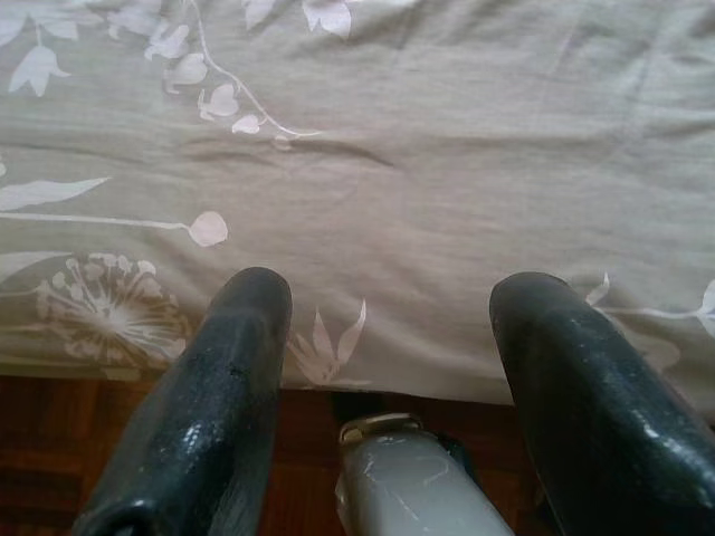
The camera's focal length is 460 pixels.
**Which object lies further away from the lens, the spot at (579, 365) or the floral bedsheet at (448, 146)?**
The floral bedsheet at (448, 146).

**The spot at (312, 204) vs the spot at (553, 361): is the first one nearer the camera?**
Nope.

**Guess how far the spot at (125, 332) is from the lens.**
Roughly 0.267 meters.

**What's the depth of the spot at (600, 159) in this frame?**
Roughly 0.257 meters.

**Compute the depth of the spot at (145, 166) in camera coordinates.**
Roughly 0.255 meters.

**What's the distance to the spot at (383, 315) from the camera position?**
Roughly 0.253 meters.

